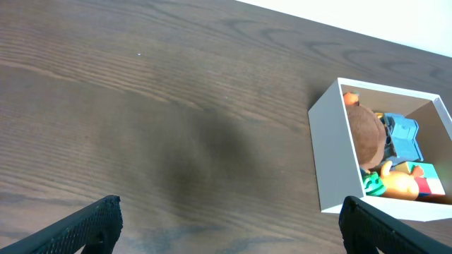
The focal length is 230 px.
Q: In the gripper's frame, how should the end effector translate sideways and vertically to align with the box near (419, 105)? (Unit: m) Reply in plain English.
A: The sideways and vertical offset from the gripper's axis to the box near (419, 105) is 0.330 m to the right and 0.065 m down.
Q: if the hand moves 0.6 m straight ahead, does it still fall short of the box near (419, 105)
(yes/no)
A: no
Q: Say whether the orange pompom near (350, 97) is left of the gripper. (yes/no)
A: no
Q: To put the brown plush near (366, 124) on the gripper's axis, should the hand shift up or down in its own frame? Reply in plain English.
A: To aim directly at the brown plush near (366, 124), the end effector must shift, in its own frame, down.
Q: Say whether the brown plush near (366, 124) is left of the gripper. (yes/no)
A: no
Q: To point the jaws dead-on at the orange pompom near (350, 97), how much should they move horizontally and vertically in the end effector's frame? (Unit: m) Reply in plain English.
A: The gripper should go 0.199 m to the right and 0.047 m down.
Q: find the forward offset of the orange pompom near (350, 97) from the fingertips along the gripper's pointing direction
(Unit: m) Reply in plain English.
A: Around 0.284 m forward.
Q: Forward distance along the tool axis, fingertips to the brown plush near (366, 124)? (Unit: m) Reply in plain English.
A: 0.226 m.
